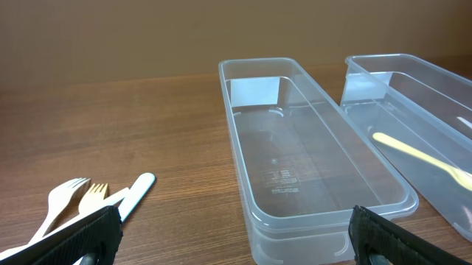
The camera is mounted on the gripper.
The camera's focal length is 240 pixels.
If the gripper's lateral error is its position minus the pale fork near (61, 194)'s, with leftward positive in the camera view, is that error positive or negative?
negative
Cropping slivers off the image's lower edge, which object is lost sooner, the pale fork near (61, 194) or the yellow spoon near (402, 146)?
the pale fork
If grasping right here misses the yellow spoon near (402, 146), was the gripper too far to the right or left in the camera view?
left
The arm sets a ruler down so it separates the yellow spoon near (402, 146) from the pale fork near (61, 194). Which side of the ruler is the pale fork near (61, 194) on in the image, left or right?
left
